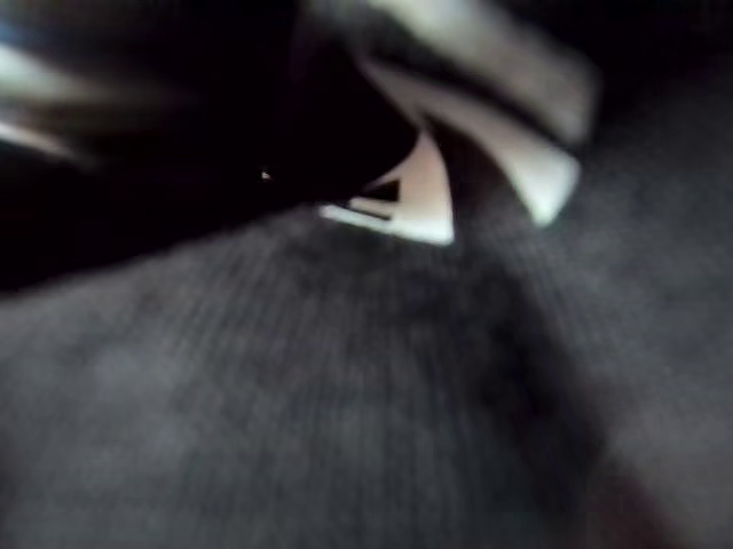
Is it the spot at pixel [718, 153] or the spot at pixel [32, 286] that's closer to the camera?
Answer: The spot at pixel [718, 153] sits closer.
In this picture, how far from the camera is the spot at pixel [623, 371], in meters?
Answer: It's about 0.077 m away.
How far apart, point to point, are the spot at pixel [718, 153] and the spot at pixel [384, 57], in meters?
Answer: About 0.070 m, straight-line.
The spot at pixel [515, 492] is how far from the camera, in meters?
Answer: Roughly 0.053 m.
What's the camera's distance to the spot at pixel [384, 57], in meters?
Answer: 0.086 m or so.
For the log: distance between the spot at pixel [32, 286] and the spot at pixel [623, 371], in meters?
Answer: Close to 0.141 m.
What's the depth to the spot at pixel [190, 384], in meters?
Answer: Roughly 0.070 m.
